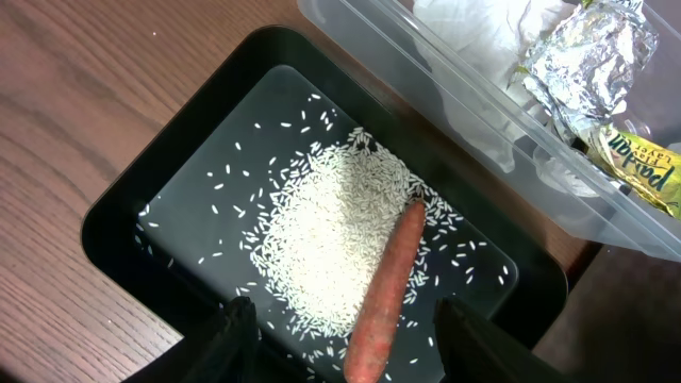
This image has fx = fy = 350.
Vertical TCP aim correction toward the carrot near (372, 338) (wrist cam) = down
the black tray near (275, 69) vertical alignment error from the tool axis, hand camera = up 4.2 cm
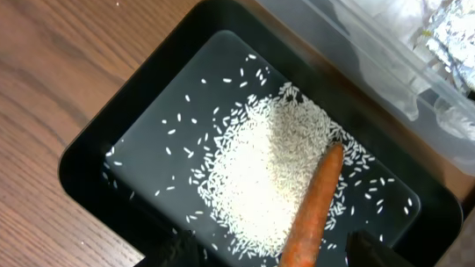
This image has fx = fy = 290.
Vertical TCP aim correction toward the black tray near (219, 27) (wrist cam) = up
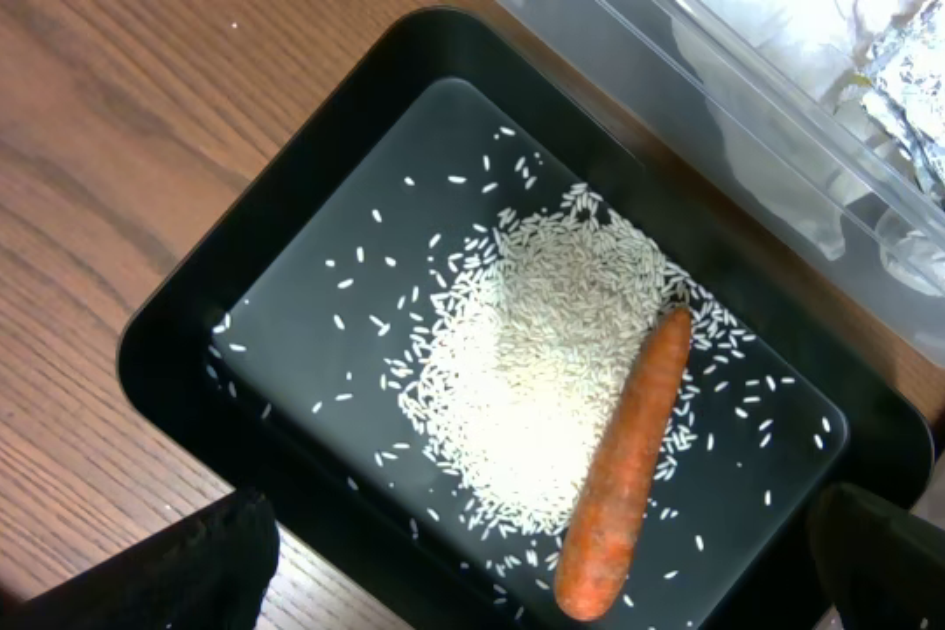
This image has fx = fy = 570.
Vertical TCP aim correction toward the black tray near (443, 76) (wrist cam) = up
